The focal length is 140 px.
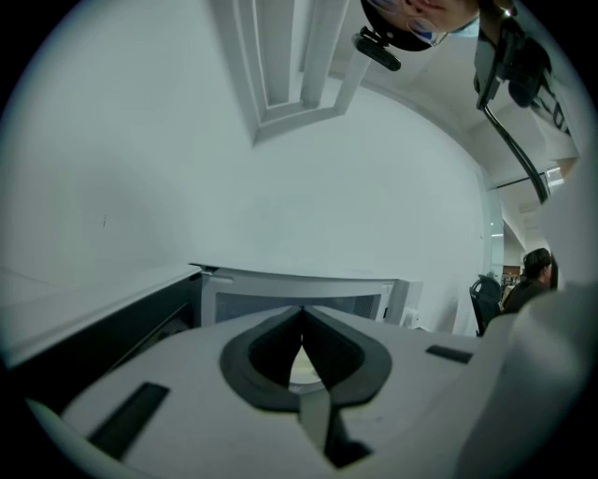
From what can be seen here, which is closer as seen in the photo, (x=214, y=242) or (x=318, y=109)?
(x=214, y=242)

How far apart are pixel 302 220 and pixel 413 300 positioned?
577mm

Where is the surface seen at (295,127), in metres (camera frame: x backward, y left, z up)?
(-0.760, 0.019, 0.706)

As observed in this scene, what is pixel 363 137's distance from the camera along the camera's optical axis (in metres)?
0.797

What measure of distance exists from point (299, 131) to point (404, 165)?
0.771 m

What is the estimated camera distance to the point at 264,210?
2.300 feet

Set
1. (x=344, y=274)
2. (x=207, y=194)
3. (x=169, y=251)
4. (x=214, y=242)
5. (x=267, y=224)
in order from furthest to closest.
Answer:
(x=267, y=224) → (x=214, y=242) → (x=207, y=194) → (x=169, y=251) → (x=344, y=274)

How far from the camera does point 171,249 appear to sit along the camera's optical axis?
29.2 cm

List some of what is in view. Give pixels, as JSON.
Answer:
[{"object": "person", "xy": [535, 271]}]

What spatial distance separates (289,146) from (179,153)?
2.083 ft

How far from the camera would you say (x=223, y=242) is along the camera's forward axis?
23.87 inches

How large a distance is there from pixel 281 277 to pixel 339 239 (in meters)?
0.610

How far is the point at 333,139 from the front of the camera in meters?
0.772

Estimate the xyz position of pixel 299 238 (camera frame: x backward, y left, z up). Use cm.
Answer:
(-70.8, -0.3, 0.3)

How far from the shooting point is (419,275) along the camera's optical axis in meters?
0.766

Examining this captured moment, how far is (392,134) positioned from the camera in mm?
830

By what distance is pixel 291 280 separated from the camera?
0.565ft

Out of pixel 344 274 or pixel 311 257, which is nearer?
pixel 344 274
